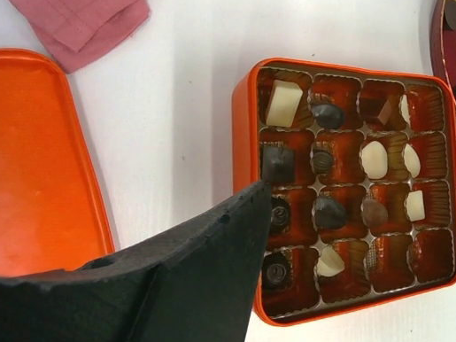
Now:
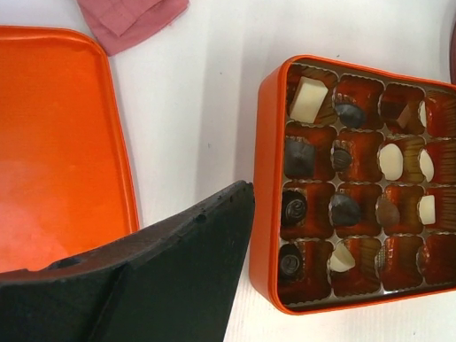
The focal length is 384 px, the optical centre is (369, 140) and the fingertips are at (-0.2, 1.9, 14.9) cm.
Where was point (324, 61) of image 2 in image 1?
[296, 63]
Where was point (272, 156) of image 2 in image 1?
[248, 165]
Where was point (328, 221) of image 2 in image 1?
[312, 227]
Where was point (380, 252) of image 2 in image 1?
[369, 254]
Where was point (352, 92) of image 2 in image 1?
[330, 91]
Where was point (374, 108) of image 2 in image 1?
[353, 106]
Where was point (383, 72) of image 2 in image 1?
[359, 69]
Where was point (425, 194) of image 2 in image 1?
[412, 190]
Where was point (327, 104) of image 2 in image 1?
[302, 106]
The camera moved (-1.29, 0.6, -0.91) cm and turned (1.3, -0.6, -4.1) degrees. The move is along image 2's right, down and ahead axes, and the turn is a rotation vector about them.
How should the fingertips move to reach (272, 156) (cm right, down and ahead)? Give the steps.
Match in image 1: (248, 165)
Lens distortion: small
Corrected for the turn = (248, 165) rotated by (-1.3, 0.6, 4.1) degrees = (250, 165)
Disparity in x = 250 − 272 = -22 px
Pixels from centre = 250 − 369 = -119 px
Depth = (focal length × move right − pixels from centre × move ahead) ÷ disparity = (384 × (-1.29) − (-119) × (-0.91)) ÷ (-22) = (-495.36 − 108.29) ÷ (-22) = -603.65 ÷ (-22) = 27.4 cm
Right of the camera = (x − centre x) × depth ÷ focal length = (272 − 369) × 27.4 ÷ 384 = -6.9 cm
Down from the camera = (y − centre y) × depth ÷ focal length = (156 − 140) × 27.4 ÷ 384 = 1.1 cm
From the fingertips = (right, down, depth) − fingertips = (-6.9, 1.1, 27.4) − (-0.2, 1.9, 14.9) = (-6.7, -0.8, 12.5) cm
If I closed now, would that point be between the fingertips? no
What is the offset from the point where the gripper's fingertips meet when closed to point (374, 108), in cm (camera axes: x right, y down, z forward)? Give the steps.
Match in image 1: (353, 106)
Lens distortion: small
Corrected for the turn = (353, 106) rotated by (-1.3, 0.6, 4.1) degrees = (359, 114)
Disparity in x = 359 − 374 = -15 px
Pixels from centre = 359 − 369 = -10 px
Depth = (focal length × move right − pixels from centre × move ahead) ÷ disparity = (384 × (-1.29) − (-10) × (-0.91)) ÷ (-15) = (-495.36 − 9.1) ÷ (-15) = -504.46 ÷ (-15) = 33.6 cm
Right of the camera = (x − centre x) × depth ÷ focal length = (374 − 369) × 33.6 ÷ 384 = 0.4 cm
Down from the camera = (y − centre y) × depth ÷ focal length = (108 − 140) × 33.6 ÷ 384 = -2.8 cm
From the fingertips = (right, down, depth) − fingertips = (0.4, -2.8, 33.6) − (-0.2, 1.9, 14.9) = (0.6, -4.7, 18.7) cm
If I closed now, would that point be between the fingertips? no
